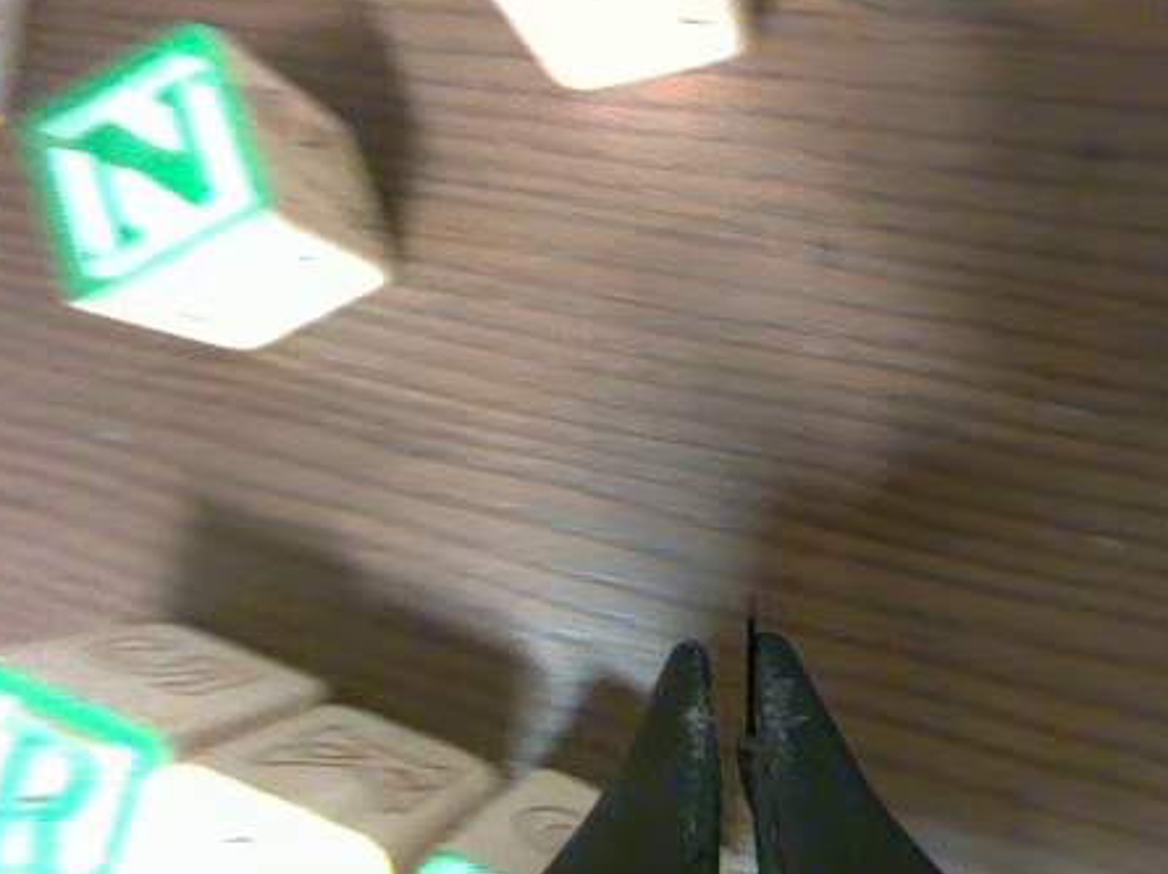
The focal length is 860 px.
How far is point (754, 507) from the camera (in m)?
0.117
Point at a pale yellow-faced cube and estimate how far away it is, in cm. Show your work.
Pixel: (318, 801)
Edge pixels: (143, 795), (486, 795)
Size in pixels = 486 - 143 = 343 px
Physical size ~ 3.9 cm
Distance from the camera = focal length * physical size / size in pixels = 860 * 3.9 / 343 = 9.8 cm
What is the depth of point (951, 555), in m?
0.112
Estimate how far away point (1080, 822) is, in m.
0.105
